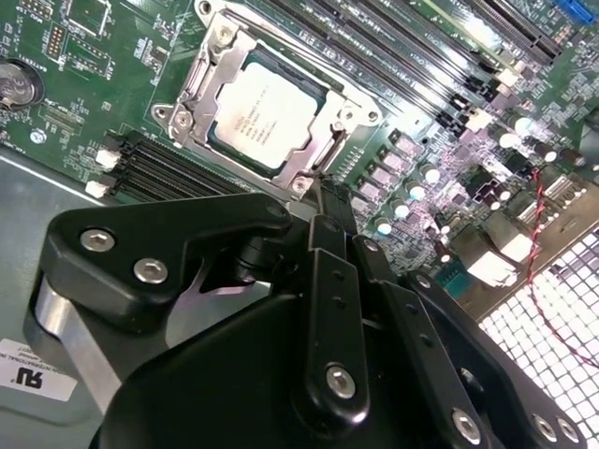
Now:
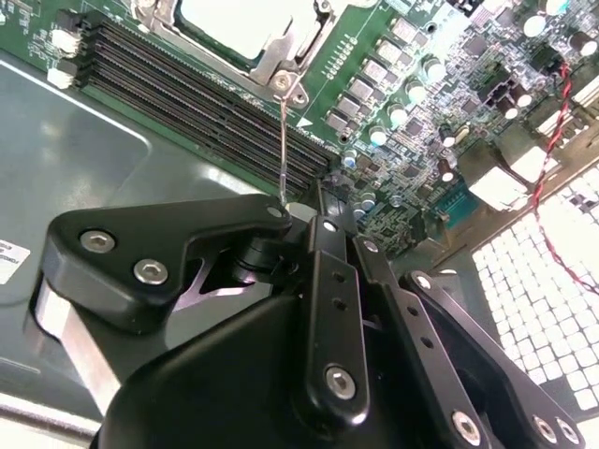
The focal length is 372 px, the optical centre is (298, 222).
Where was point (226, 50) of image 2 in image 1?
[249, 161]
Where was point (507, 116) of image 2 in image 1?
[492, 207]
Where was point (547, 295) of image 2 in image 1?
[550, 365]
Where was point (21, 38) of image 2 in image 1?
[58, 153]
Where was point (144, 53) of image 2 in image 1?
[175, 164]
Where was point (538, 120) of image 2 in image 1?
[515, 207]
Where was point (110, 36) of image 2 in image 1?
[145, 151]
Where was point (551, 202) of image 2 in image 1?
[538, 280]
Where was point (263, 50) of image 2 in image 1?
[285, 161]
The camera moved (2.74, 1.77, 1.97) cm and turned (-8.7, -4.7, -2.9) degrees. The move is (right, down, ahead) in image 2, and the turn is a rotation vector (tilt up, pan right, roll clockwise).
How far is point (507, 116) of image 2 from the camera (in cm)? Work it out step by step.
Match in image 1: (492, 207)
Lens distortion: small
With the camera's turn undone = (492, 207) rotated by (8.7, 4.7, 2.9) degrees = (538, 159)
Disparity in y = 159 - 116 = 43 px
Pixels from centre = 159 - 222 = -63 px
Depth = (focal length · move down - pixels from centre · move ahead) / disparity = (372 · 1.77 - (-63) · 1.97) / 43 = (658.44 - (-124.11)) / 43 = 782.55 / 43 = 18.2 cm
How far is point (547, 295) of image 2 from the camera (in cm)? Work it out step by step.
Match in image 1: (550, 365)
Lens distortion: small
With the camera's turn undone = (550, 365) rotated by (8.7, 4.7, 2.9) degrees = (577, 323)
Disparity in x = 577 - 547 = 30 px
Pixels from centre = 577 - 298 = 279 px
Depth = (focal length · move right - pixels from centre · move ahead) / disparity = (372 · 2.74 - 279 · 1.97) / 30 = (1019.28 - 549.63) / 30 = 469.65 / 30 = 15.7 cm
